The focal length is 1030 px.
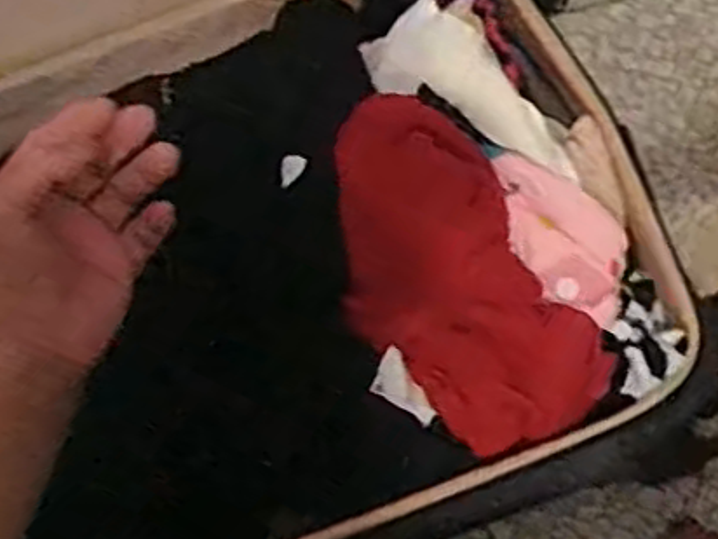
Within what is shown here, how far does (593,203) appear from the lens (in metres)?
0.737

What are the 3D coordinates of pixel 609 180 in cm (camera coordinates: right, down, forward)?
(18.0, -6.4, 74.2)

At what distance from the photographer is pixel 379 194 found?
2.530 ft

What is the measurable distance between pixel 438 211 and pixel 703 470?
1.128 feet

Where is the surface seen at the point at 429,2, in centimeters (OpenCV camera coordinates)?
(5.3, -20.1, 77.9)

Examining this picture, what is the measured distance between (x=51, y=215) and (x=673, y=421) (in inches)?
23.39

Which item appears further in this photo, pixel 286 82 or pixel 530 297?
pixel 286 82

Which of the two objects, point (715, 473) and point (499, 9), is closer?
point (499, 9)

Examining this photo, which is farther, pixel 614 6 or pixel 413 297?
pixel 614 6

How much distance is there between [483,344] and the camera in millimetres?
734

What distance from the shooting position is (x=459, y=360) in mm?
736

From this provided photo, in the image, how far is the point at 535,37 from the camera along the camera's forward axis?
2.493 feet

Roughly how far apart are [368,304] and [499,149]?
15.0cm

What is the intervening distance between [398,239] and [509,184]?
9.1 cm

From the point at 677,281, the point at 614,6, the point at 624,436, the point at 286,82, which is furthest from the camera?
the point at 614,6

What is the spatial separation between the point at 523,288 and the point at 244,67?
1.164 feet

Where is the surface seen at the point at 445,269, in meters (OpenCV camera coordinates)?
(0.062, 0.000, 0.739)

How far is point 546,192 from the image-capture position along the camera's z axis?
0.745m

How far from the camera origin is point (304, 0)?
2.995 ft

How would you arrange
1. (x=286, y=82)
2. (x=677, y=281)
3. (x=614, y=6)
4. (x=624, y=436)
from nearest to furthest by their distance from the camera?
(x=677, y=281) < (x=624, y=436) < (x=286, y=82) < (x=614, y=6)

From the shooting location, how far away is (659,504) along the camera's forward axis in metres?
0.876

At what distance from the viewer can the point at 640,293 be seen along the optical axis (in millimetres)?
741

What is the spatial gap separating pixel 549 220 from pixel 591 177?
0.177 feet
